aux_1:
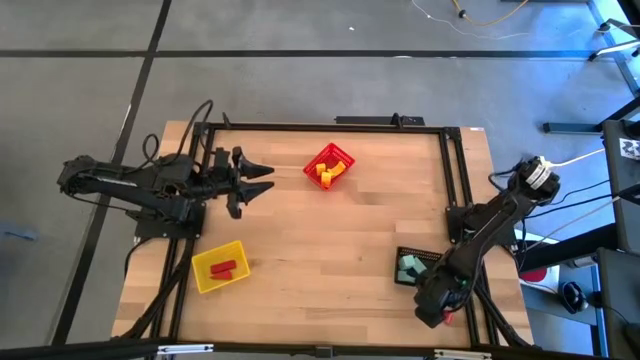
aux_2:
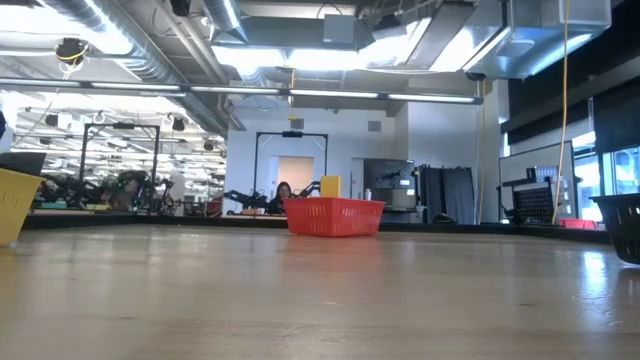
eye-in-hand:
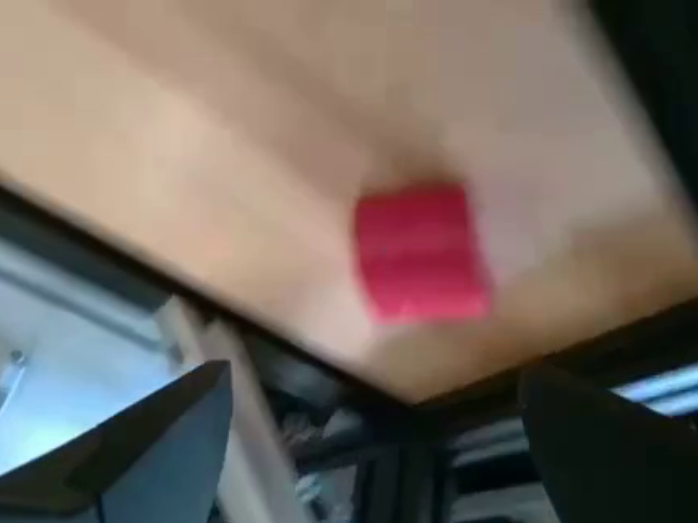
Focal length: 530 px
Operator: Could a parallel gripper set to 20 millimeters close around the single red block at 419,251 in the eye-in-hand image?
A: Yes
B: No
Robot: B
